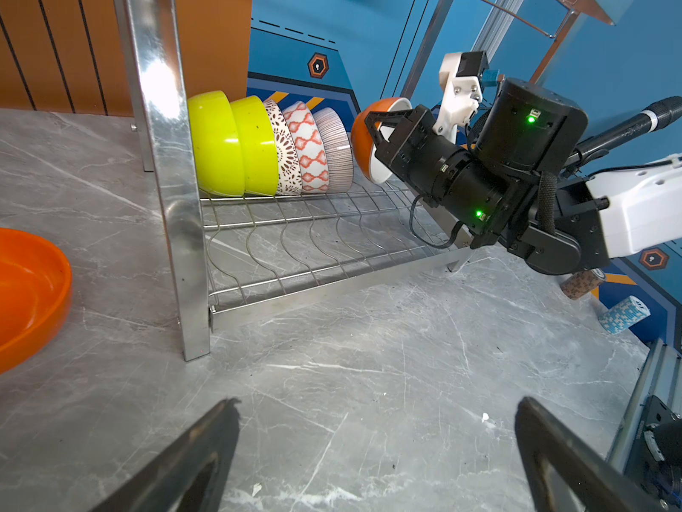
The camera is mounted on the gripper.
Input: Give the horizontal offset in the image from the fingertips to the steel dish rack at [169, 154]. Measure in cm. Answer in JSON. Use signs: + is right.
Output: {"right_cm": -11.6}
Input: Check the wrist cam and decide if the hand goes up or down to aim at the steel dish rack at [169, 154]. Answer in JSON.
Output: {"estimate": "up"}
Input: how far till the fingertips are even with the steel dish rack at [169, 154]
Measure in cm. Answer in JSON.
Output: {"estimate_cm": 10.1}
